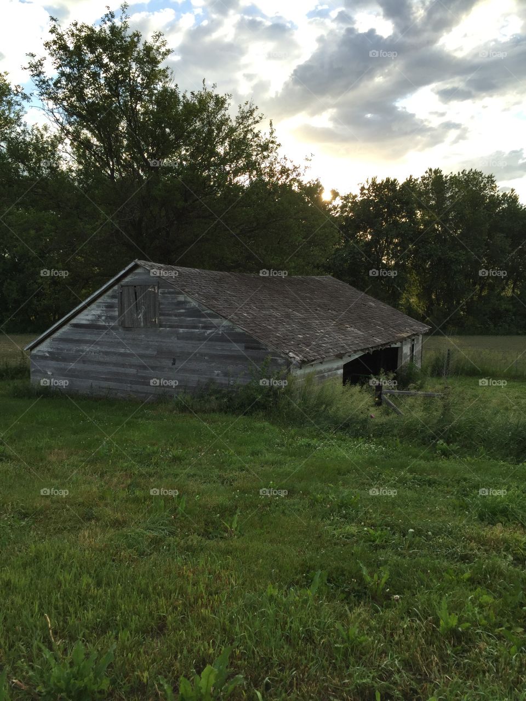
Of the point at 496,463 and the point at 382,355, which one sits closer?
the point at 496,463

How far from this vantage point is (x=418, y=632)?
3928mm

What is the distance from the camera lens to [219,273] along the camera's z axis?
20359 millimetres

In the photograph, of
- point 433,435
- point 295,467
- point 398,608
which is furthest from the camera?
point 433,435

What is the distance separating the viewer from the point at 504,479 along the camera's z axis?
781cm

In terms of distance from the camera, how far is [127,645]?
147 inches

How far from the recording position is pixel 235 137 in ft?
91.7

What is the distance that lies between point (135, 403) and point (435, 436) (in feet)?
31.3

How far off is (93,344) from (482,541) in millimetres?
14680

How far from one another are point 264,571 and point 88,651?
1.79m

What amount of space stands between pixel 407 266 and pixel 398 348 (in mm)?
27363

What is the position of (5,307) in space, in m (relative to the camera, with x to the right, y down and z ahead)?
(-25.57, -4.28, 48.72)

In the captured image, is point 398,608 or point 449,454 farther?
point 449,454

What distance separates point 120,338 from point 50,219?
36.4 feet

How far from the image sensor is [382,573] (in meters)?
4.82

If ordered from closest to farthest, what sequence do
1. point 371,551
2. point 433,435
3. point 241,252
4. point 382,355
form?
point 371,551, point 433,435, point 382,355, point 241,252

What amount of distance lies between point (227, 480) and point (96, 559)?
9.98ft

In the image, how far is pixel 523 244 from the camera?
5097cm

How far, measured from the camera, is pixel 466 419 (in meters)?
10.4

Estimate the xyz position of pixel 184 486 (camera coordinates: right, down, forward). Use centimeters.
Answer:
(-119, 206, 740)

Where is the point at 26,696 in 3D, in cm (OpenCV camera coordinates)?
(-160, 235, 332)

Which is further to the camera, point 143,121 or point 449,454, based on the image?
point 143,121

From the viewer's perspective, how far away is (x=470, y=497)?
6988mm
